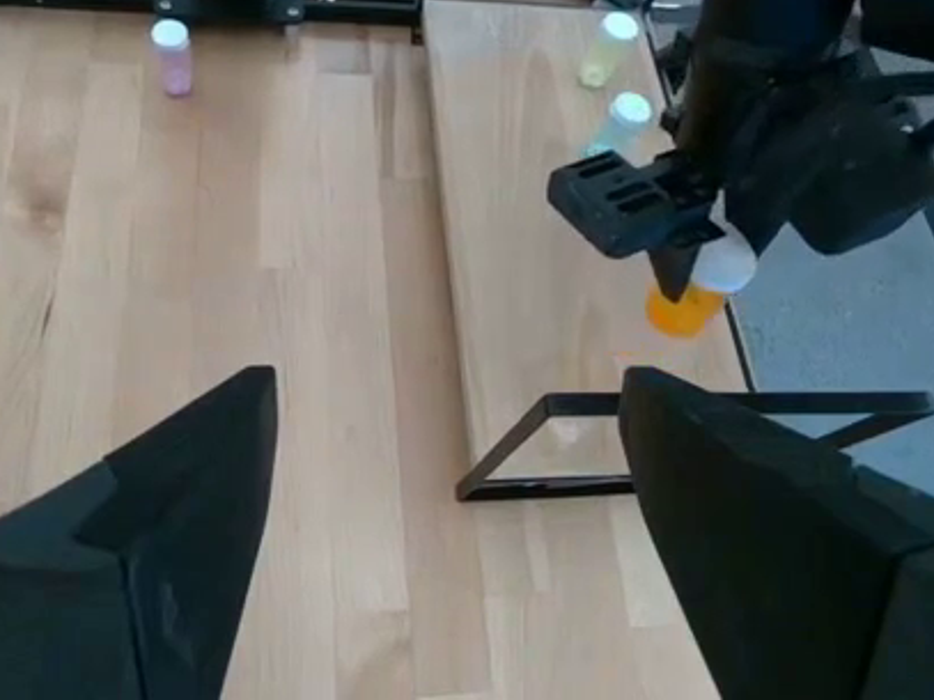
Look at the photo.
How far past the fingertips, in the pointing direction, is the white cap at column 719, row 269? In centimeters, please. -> approximately 26.8 centimeters
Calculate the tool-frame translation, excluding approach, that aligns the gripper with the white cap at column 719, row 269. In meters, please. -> right by 0.171 meters; down by 0.076 meters
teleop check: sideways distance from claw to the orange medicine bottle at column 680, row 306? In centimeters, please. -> right by 16.4 centimeters
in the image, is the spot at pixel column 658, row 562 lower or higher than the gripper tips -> lower
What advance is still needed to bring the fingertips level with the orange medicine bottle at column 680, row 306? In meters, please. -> approximately 0.293 meters
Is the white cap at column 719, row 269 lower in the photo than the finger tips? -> no
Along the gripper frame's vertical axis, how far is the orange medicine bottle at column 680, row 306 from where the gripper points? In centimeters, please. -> down by 10.7 centimeters
